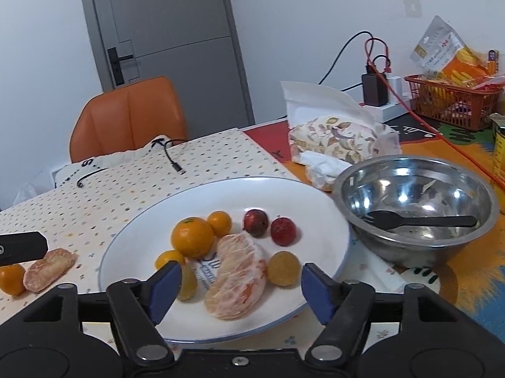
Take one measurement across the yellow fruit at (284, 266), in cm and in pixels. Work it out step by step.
True size ≈ 2.7 cm
Edge pixels: (284, 251), (284, 287)
Size in pixels = 287 − 251 = 36 px
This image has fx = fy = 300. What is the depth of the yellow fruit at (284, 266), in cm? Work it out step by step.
Depth = focal length × true size ÷ size in pixels = 300 × 2.7 ÷ 36 = 22.5 cm
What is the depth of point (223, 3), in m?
1.584
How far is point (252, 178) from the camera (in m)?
0.313
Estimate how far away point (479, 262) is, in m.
0.186
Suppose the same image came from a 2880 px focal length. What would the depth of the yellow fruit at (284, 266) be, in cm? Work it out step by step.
Depth = focal length × true size ÷ size in pixels = 2880 × 2.7 ÷ 36 = 216.0 cm
